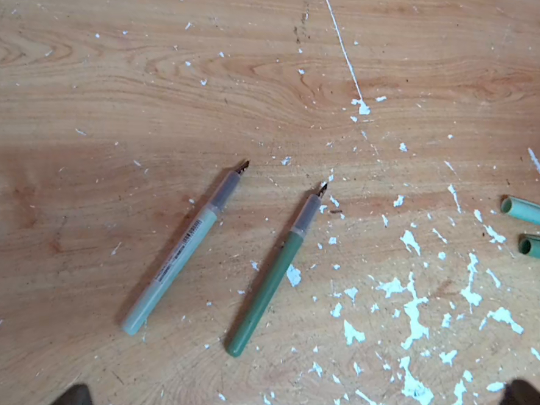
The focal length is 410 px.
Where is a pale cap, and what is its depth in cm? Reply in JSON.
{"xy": [533, 212], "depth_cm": 34.0}
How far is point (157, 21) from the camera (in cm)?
30.9
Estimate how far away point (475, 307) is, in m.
0.306
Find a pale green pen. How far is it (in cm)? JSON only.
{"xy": [186, 250], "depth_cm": 25.1}
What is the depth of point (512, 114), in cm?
38.6
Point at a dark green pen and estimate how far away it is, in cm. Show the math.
Location: (277, 271)
Edges: (231, 355), (325, 183)
Apparent size = sqrt((325 - 231)**2 + (355 - 183)**2) = 196 px
True size ~ 12.3 cm
Depth = focal length * true size / apparent size = 410 * 12.3 / 196 = 25.7 cm
